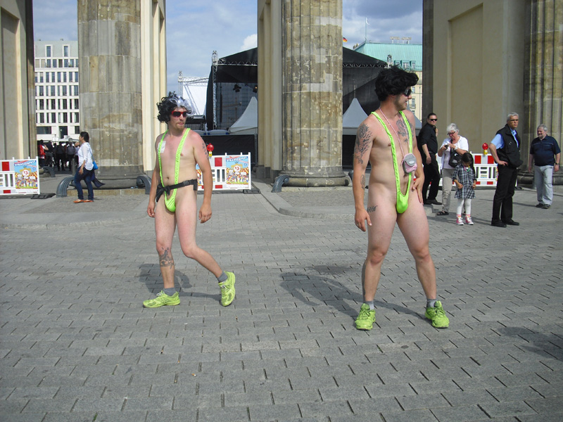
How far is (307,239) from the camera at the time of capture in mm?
9562

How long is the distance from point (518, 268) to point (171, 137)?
417 centimetres

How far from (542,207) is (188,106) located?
998 cm

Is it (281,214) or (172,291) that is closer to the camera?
(172,291)

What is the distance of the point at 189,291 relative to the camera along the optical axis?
6199mm

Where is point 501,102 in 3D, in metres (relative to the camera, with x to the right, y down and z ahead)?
(6.62, -3.27, 18.72)

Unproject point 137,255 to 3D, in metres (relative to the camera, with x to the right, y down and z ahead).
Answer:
(-1.92, 0.60, 8.30)

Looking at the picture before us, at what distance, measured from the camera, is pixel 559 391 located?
3578 millimetres

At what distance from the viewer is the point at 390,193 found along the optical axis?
4.75 metres

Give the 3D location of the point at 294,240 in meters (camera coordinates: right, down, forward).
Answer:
(0.20, 0.45, 9.52)

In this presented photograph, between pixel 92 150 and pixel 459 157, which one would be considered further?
pixel 92 150

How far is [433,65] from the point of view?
76.3 ft

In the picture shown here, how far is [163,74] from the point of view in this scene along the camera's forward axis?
25.3 m

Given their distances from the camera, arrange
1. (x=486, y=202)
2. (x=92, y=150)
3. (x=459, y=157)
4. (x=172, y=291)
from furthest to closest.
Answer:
(x=92, y=150)
(x=486, y=202)
(x=459, y=157)
(x=172, y=291)

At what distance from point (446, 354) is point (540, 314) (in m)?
1.40

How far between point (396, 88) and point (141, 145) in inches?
556

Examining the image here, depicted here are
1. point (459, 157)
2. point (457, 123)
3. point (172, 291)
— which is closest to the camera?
point (172, 291)

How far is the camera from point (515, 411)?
131 inches

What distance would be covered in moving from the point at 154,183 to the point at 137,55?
1312 centimetres

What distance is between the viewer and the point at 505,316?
512 centimetres

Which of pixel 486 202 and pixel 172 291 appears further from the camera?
pixel 486 202

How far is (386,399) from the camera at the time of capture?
11.4ft

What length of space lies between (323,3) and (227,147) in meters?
21.2
